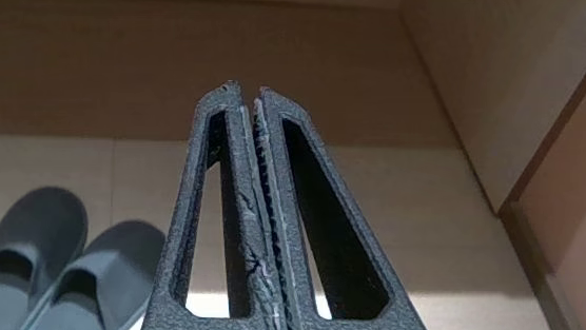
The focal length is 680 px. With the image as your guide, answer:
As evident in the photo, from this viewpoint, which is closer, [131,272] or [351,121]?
[131,272]

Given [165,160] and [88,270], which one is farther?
[165,160]

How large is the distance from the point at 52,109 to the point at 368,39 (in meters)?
0.61

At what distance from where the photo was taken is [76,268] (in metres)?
0.76

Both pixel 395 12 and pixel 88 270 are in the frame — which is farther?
pixel 395 12

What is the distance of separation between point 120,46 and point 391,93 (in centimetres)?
47.7

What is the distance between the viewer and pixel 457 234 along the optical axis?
1.01m

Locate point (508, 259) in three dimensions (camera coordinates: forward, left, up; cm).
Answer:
(100.2, -29.4, -13.0)

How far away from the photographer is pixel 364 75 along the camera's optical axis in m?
1.23

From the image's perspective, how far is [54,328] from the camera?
2.500ft

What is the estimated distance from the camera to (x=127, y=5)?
1237 mm

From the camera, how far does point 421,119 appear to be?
1.17m

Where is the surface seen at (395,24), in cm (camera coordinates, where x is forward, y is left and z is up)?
(135.8, -19.6, 27.6)

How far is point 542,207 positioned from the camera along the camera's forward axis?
0.96 meters

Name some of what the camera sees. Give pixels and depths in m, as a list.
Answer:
- slippers (52, 294): 0.786 m

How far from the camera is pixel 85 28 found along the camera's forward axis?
1165 mm

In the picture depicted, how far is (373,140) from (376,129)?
0.089 feet

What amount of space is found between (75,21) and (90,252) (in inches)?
21.49
